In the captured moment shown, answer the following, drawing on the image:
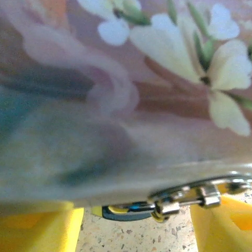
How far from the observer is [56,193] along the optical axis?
0.048m

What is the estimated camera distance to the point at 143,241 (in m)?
0.104

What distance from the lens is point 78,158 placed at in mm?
50

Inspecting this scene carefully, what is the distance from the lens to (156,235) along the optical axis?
0.351ft

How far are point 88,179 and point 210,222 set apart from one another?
48 millimetres

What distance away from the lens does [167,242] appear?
0.353 feet

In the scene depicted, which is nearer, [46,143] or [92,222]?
[46,143]

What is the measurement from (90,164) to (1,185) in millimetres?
20

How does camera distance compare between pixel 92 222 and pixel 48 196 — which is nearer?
pixel 48 196

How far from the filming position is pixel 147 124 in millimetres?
54

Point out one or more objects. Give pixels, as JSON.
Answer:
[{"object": "padlock", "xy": [126, 211]}, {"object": "pink illustrated tin", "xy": [165, 78]}, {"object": "silvery metal shackle", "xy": [199, 192]}]

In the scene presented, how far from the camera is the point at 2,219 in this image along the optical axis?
0.216ft

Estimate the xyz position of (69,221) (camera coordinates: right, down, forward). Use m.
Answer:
(-0.021, 0.036, 0.078)

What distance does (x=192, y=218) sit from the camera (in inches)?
3.54

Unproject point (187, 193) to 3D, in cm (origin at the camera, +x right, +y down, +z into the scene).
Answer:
(1.7, 1.9, 5.6)

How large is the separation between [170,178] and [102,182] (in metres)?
0.017

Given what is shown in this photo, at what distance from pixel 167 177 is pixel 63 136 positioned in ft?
0.093
